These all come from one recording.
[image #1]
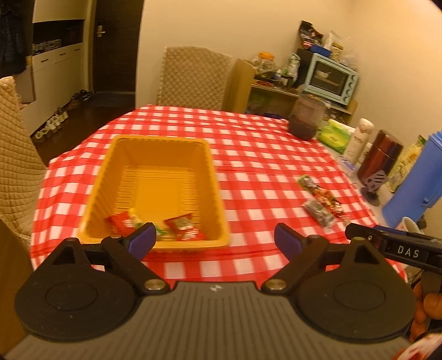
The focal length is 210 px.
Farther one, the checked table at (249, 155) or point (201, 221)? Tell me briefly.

The checked table at (249, 155), I'd say.

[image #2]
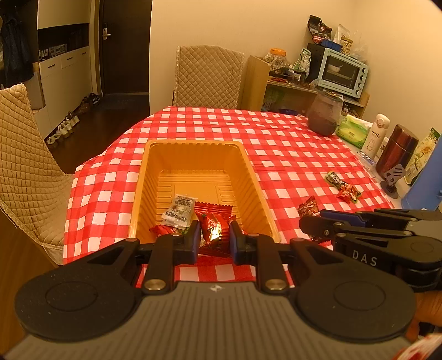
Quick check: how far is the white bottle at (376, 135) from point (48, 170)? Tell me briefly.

I get 1398 millimetres.

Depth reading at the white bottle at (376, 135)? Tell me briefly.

589 millimetres, roughly.

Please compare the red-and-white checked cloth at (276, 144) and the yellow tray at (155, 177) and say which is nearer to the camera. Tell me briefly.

Closer: the yellow tray

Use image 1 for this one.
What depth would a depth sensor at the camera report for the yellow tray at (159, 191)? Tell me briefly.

Looks like 407 millimetres.

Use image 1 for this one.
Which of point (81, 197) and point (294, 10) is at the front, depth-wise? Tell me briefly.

Point (81, 197) is nearer the lens.

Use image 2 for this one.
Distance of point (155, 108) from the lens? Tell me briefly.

1546 millimetres.

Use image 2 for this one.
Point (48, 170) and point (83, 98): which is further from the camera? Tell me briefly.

Probably point (83, 98).

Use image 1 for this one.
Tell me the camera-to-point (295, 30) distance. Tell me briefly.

Its depth is about 1231 millimetres.

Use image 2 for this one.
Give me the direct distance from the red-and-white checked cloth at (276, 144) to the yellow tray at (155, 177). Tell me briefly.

They're about 389 millimetres apart.

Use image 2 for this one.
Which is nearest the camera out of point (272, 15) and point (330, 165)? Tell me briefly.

Point (330, 165) is closest.

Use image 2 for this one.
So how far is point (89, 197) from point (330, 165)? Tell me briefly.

About 662 millimetres, straight-line.

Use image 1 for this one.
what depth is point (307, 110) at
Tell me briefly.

Looks like 686 millimetres.

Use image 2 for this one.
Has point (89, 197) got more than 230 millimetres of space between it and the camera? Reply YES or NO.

YES.

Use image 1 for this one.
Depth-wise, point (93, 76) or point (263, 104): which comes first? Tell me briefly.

Closer: point (263, 104)

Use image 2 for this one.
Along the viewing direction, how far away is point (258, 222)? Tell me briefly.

The depth is 329 millimetres.

